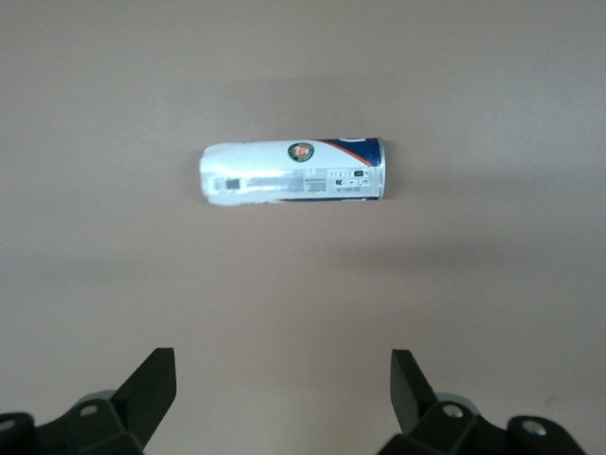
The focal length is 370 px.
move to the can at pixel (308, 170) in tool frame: 1 cm to the right, then 11 cm up, then 25 cm forward
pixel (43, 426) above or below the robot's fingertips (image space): below
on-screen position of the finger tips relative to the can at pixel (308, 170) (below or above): below
